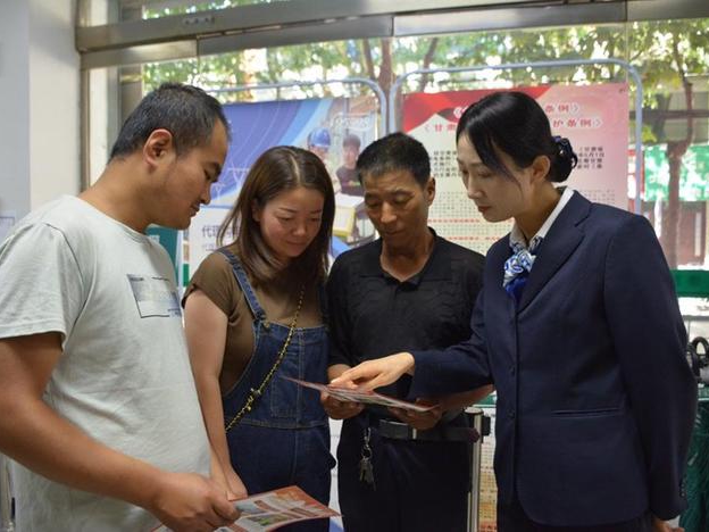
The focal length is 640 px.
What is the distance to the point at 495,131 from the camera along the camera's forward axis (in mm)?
1361

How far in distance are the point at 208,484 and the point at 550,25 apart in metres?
2.60

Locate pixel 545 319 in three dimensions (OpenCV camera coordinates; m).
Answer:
(0.39, 0.11, 1.32)

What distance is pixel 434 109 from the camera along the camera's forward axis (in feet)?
9.87

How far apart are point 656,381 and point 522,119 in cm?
59

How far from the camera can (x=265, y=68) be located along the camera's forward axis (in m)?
3.37

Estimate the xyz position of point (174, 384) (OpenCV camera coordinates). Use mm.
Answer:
(-320, 211, 1123)

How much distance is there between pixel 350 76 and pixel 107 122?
149cm

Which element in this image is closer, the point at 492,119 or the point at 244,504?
the point at 244,504

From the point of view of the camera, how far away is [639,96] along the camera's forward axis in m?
2.85

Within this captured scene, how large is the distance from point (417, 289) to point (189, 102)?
794mm

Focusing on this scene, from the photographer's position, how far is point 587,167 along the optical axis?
9.26ft

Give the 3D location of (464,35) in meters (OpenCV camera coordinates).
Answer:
(0.53, -1.11, 3.09)

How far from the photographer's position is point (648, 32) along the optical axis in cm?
292

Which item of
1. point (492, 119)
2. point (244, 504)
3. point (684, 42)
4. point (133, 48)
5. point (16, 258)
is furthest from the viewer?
point (133, 48)

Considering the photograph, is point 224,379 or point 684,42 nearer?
point 224,379

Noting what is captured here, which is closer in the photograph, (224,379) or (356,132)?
(224,379)

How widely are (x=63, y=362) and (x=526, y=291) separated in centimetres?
91

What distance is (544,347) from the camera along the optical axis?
52.0 inches

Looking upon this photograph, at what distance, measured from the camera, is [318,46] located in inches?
128

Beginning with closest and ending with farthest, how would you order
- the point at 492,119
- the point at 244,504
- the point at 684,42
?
the point at 244,504
the point at 492,119
the point at 684,42

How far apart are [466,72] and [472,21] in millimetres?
231

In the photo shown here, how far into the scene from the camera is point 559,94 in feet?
9.38
